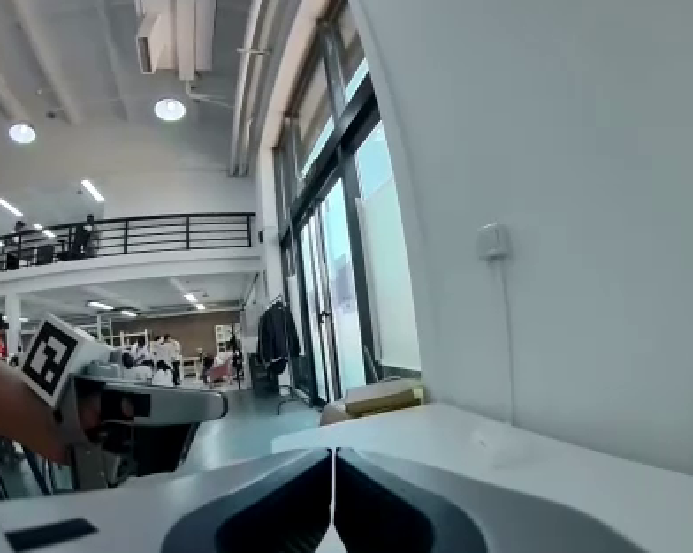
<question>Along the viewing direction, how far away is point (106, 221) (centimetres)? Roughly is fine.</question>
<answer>It's about 416 cm away.</answer>
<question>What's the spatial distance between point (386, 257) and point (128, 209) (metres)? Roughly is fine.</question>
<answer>~5.34 m</answer>
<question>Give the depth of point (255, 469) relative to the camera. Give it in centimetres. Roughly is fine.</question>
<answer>Estimated at 7 cm.</answer>
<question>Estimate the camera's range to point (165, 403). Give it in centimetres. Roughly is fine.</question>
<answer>Roughly 17 cm.</answer>
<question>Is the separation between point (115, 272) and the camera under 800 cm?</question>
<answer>yep</answer>
